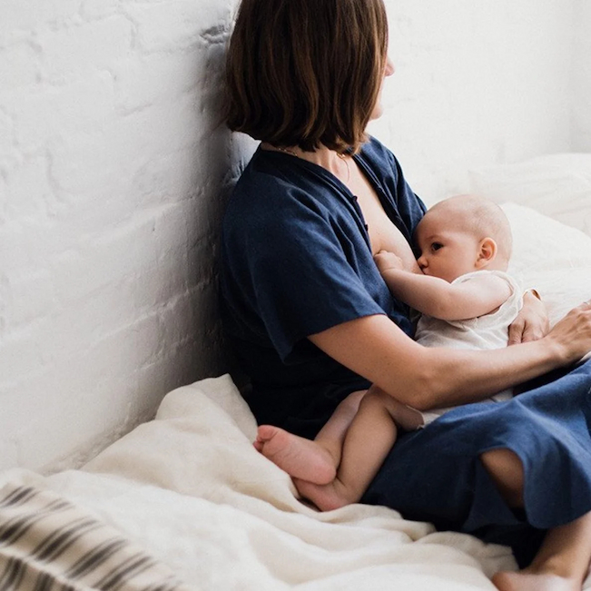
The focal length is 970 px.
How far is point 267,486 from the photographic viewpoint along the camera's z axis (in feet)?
4.63

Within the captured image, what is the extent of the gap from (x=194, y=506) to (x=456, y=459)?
14.5 inches

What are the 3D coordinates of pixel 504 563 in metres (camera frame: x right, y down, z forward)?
(0.30, 0.38, 1.38)

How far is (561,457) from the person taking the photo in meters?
1.33

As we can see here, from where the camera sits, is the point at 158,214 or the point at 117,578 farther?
the point at 158,214

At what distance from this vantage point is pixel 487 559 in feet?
4.51

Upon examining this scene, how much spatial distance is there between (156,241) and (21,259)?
294 mm

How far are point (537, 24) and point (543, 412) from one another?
187 centimetres

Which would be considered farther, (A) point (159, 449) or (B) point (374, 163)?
(B) point (374, 163)

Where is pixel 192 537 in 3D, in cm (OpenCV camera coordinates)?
(-13, 32, 127)

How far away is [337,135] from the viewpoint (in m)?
1.57

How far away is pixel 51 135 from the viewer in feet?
4.38

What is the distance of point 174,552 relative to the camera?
1240 mm

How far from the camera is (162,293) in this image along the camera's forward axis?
5.29 feet

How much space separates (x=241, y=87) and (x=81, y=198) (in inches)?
13.0

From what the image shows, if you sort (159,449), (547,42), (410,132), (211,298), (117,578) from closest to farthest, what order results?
1. (117,578)
2. (159,449)
3. (211,298)
4. (410,132)
5. (547,42)

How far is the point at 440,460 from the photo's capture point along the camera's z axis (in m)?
1.38

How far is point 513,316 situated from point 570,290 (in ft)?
0.81

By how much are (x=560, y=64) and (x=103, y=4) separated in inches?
81.8

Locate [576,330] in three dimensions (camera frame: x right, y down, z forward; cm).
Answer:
(47, 6, 161)

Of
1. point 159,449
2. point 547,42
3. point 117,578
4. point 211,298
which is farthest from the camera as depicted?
point 547,42

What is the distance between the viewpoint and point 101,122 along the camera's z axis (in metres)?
1.42

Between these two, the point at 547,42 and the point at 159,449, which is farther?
the point at 547,42
